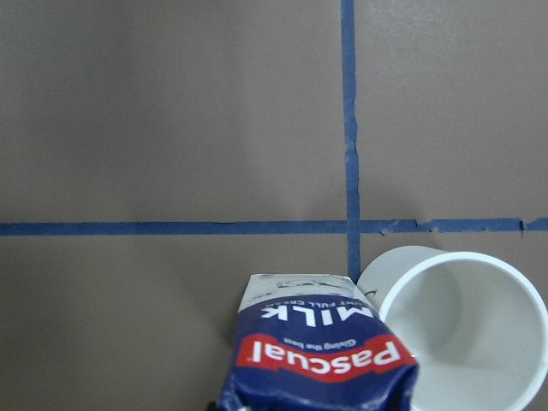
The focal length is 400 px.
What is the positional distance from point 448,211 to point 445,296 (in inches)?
2.46

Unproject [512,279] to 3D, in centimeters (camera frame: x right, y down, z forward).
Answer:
(13.1, 4.0, 21.9)

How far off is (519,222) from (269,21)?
0.24 m

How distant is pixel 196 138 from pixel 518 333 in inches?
9.71

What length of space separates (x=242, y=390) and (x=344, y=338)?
4.7 centimetres

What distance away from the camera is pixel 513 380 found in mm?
225

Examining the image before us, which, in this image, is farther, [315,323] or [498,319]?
[498,319]

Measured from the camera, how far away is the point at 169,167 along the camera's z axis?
29.8cm

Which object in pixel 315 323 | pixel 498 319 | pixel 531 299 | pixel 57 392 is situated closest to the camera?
pixel 315 323

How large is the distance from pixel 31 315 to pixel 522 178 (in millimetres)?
382

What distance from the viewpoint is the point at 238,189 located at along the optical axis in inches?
11.72

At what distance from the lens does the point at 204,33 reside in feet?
0.98

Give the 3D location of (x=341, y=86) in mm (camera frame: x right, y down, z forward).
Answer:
(50, -91, 298)

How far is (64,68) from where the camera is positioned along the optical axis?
29.9cm

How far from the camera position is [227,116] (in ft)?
0.98

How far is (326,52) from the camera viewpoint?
298mm

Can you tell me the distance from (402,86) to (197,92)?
0.503 feet

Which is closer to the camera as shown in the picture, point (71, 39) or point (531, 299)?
point (531, 299)

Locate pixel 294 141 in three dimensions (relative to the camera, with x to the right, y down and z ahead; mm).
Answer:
(15, -50, 298)

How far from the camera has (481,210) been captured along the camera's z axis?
297 millimetres

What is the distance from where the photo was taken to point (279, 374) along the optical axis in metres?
0.14

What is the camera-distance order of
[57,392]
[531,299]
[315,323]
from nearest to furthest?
[315,323], [531,299], [57,392]

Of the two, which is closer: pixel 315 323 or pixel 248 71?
pixel 315 323
